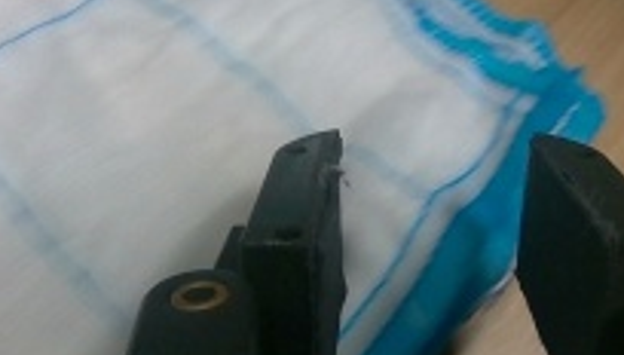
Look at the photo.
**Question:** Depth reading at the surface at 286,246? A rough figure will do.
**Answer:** The estimated depth of the surface at 286,246 from the camera is 7 cm.

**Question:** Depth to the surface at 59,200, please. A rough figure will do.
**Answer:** Looking through the camera, the surface at 59,200 is about 12 cm away.

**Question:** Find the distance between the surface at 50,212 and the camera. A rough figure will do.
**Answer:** From where the picture was taken, the surface at 50,212 is about 12 cm away.

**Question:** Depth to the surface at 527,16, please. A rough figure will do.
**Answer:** Relative to the camera, the surface at 527,16 sits at a depth of 16 cm.

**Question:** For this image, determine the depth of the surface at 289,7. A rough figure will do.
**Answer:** In this image, the depth of the surface at 289,7 is roughly 15 cm.

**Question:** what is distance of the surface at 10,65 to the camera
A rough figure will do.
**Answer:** In this image, the depth of the surface at 10,65 is roughly 13 cm.

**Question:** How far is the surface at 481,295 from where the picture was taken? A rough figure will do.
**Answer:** By my estimate, the surface at 481,295 is 12 cm from the camera.

